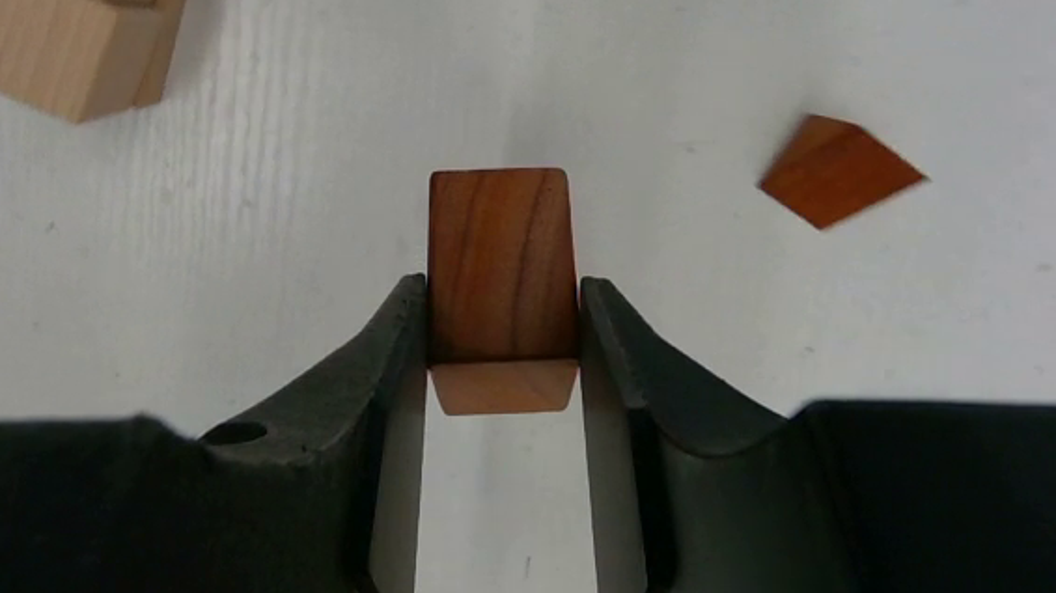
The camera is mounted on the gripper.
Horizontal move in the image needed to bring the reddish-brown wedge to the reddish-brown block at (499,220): left.
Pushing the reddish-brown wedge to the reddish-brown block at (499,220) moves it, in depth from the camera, closer
